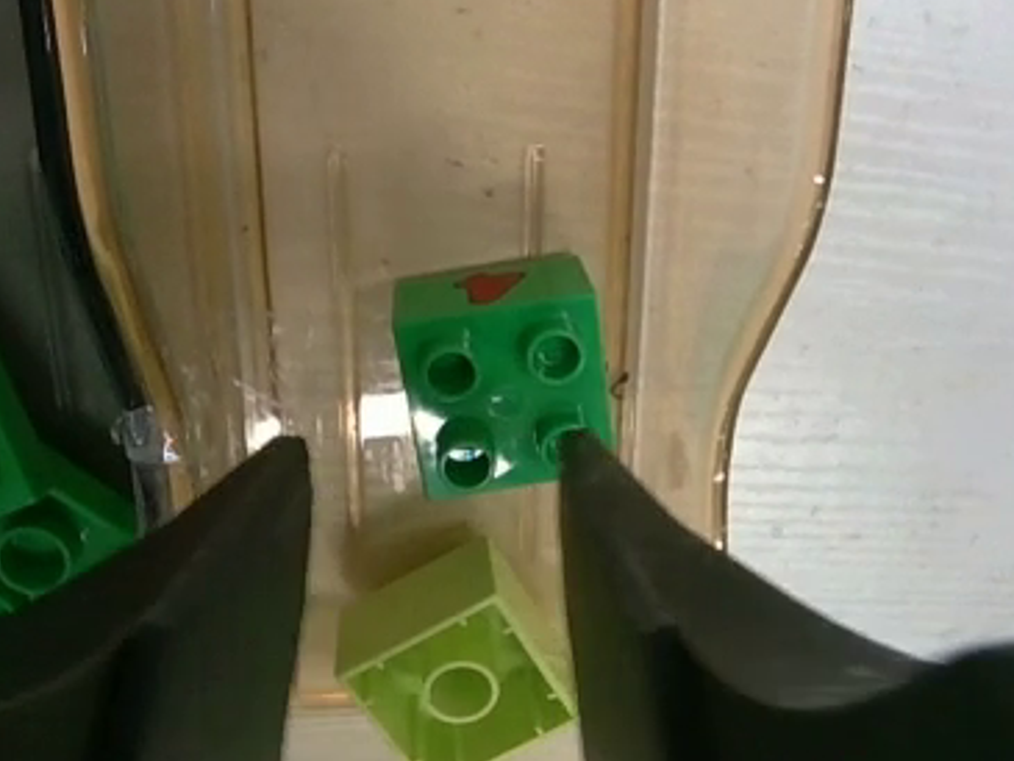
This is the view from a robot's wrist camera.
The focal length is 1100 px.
(1) Which side of the frame should the arm head for if it wants to avoid the amber container at column 759, row 195: left or right?
Solution: Left
(2) Should the camera pan right to bring the amber container at column 759, row 195 to the centre of the shot?
Solution: Yes
